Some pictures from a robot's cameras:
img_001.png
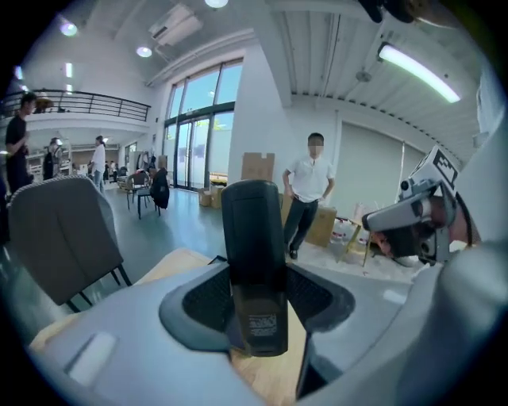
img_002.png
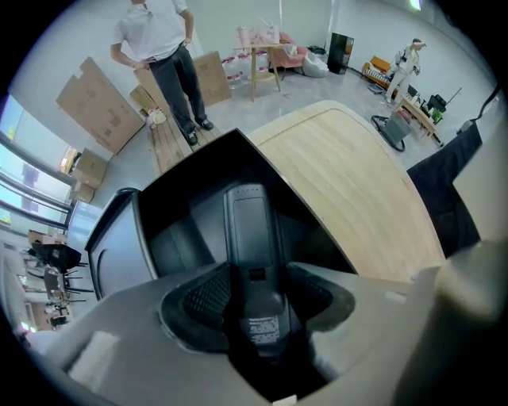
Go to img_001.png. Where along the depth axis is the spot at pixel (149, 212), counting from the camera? About 1.80 m.
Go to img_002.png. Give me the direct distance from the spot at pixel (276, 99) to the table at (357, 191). About 1.78 m.
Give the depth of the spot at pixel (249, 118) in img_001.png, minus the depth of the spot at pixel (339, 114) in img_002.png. 2.10 m.
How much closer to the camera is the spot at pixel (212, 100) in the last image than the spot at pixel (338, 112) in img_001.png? 0.38 m.
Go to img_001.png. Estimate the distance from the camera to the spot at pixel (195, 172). About 3.45 m.
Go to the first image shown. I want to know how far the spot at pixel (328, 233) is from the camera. About 1.91 m.
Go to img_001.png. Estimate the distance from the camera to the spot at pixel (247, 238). About 0.10 m.
